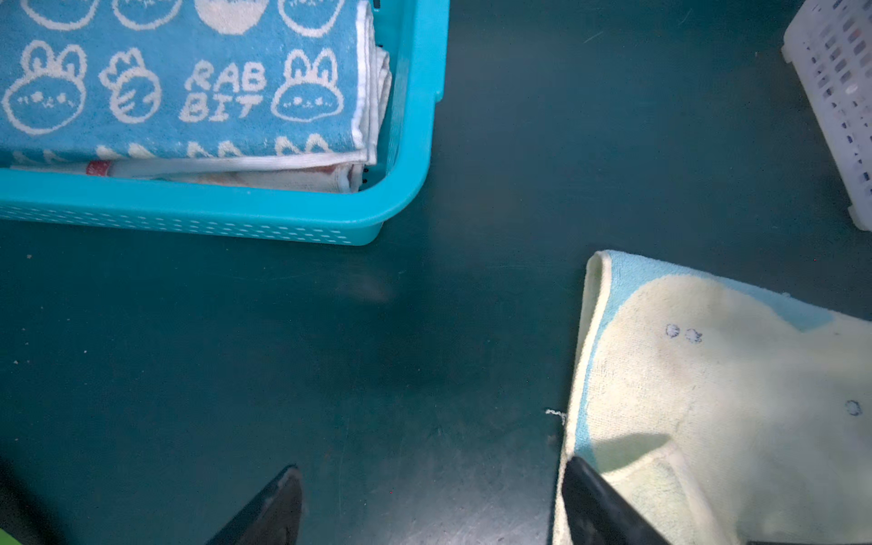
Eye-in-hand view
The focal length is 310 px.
In the image from the wrist camera, what shift lines the gripper up on the folded cream towel near [283, 175]?
=> left by 9.8 cm, up by 6.0 cm
Please report the distance between the lens and the folded cream towel near [283, 175].
=> 20.6 cm
